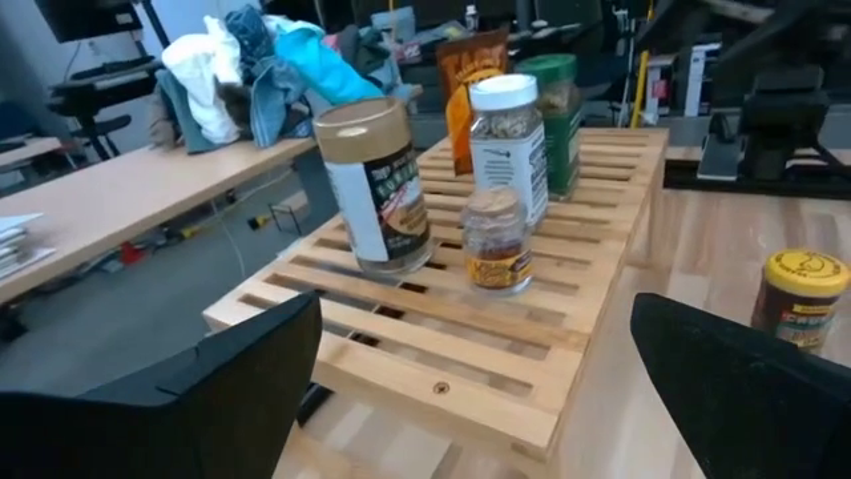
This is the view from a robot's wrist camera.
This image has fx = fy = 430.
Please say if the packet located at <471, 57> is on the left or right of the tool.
Right.
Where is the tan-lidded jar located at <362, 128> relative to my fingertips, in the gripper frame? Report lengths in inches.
Left 2.0 in, then up 1.3 in, then forward 6.3 in.
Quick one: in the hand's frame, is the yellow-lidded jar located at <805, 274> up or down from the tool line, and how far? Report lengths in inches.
Down 3.0 in.
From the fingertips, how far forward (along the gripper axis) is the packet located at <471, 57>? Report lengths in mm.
Approx. 334 mm.
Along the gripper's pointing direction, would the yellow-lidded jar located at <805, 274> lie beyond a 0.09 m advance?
Yep.
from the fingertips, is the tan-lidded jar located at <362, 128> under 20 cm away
Yep.
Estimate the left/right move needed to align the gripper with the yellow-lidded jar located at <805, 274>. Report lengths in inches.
Right 10.7 in.
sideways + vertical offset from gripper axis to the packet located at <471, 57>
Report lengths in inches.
Right 1.1 in, then up 3.2 in.
